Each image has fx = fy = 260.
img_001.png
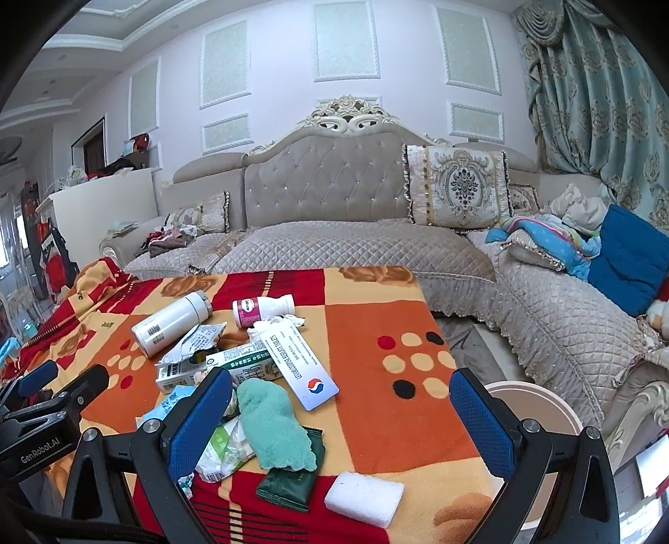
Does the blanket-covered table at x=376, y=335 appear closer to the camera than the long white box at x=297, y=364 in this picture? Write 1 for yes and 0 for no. 0
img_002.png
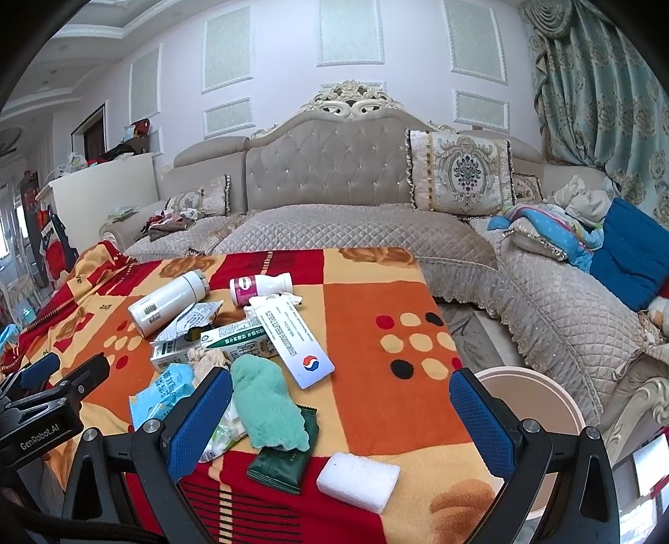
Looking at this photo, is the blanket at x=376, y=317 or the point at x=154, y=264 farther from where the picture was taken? the point at x=154, y=264
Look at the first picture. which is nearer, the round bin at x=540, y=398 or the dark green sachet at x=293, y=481 the dark green sachet
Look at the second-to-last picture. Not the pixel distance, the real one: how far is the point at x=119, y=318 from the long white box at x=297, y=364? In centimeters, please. 56.0 cm
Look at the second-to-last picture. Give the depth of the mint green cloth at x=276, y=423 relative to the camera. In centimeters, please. 22.3 cm
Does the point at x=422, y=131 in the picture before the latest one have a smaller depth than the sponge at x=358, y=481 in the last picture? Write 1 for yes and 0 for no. 0
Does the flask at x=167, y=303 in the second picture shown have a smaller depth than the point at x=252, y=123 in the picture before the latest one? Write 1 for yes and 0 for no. 1
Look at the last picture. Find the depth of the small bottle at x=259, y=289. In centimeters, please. 42.3 cm
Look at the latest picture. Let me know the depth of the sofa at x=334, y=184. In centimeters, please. 149.6 cm
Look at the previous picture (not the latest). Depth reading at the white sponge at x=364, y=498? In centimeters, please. 16.0 cm
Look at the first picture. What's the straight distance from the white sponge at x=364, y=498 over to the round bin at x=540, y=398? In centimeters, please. 36.8 cm
